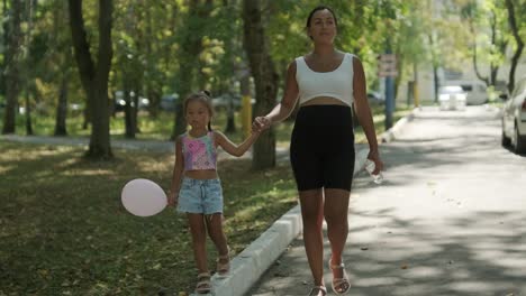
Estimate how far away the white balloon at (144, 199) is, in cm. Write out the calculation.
Edge pixels: (120, 197), (167, 197)
Physical size ≈ 30.6 cm
Apparent size = 167 − 120 = 47 px
Focal length ≈ 870 px
Depth = focal length × physical size / apparent size = 870 × 30.6 / 47 = 566.4 cm
